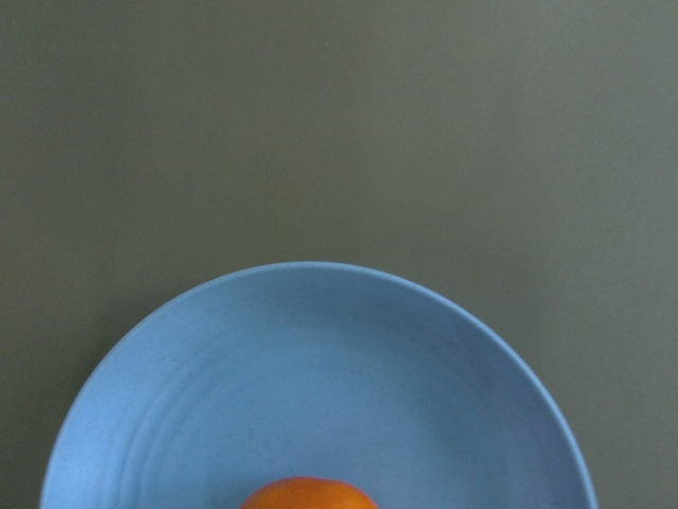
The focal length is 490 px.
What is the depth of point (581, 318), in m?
0.219
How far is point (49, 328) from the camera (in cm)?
24.7
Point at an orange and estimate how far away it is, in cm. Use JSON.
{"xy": [295, 492], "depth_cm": 21.0}
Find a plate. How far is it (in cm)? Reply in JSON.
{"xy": [302, 368], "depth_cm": 22.5}
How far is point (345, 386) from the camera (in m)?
0.222
